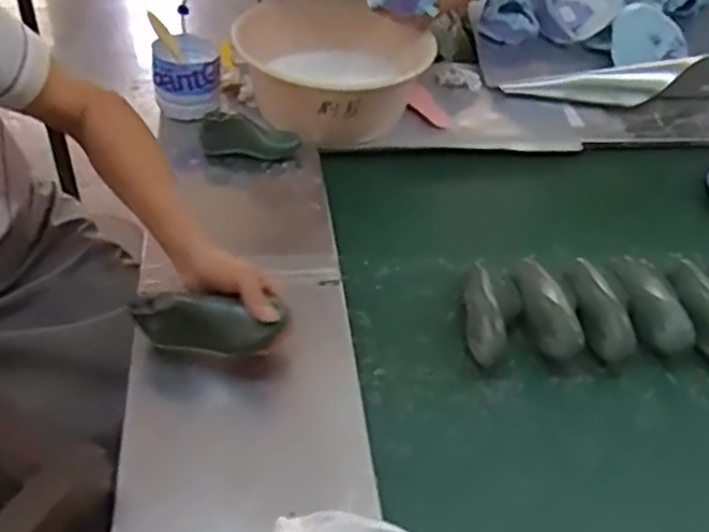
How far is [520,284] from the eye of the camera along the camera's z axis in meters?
0.922

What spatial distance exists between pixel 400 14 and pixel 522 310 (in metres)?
0.498

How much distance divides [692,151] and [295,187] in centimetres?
65.0

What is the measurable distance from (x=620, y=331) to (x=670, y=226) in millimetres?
347

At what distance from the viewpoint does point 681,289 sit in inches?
36.94

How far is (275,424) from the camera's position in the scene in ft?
2.537

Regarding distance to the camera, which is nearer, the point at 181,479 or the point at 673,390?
the point at 181,479

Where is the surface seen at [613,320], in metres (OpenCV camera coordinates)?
(0.305, 0.064, 0.863)

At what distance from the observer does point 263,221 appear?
43.10 inches

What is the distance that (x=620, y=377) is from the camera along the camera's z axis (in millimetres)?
863

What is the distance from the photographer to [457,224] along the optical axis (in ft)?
3.926

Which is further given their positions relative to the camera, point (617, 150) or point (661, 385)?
point (617, 150)

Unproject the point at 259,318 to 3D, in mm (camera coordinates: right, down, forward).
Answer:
(-98, 53, 751)

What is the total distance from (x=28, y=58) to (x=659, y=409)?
79.7cm

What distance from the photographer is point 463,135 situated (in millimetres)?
1200

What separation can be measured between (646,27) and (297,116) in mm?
674

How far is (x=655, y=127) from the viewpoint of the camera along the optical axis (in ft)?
4.060

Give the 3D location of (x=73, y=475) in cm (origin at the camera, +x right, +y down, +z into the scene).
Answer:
(-24.2, 18.1, 63.2)

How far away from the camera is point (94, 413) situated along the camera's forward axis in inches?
35.67

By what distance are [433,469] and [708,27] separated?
1.147 m

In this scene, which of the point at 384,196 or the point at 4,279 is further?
the point at 384,196

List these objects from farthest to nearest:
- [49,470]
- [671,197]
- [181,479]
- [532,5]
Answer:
[532,5]
[671,197]
[181,479]
[49,470]

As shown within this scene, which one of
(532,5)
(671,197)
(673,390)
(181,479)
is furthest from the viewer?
(532,5)
